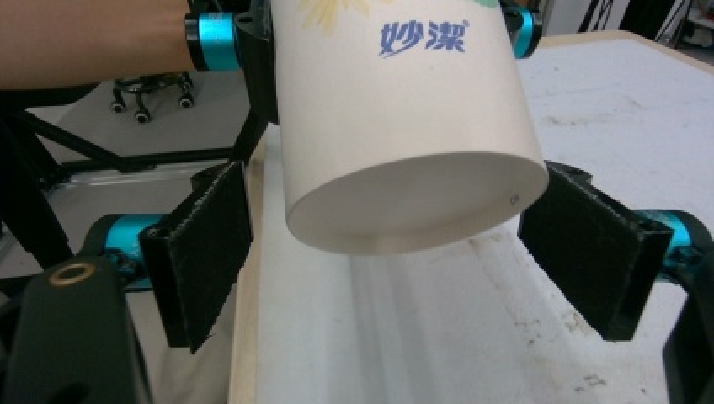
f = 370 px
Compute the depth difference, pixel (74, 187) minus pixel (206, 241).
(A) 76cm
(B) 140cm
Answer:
B
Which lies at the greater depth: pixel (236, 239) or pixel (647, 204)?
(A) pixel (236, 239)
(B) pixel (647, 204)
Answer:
B
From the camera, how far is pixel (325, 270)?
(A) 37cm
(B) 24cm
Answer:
B
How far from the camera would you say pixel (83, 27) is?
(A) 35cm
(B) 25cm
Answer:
B
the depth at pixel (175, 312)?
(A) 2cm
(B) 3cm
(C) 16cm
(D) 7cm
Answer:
D
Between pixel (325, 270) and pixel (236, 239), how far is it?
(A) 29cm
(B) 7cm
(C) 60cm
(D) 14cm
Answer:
D
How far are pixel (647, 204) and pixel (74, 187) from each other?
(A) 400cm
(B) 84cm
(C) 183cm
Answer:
C
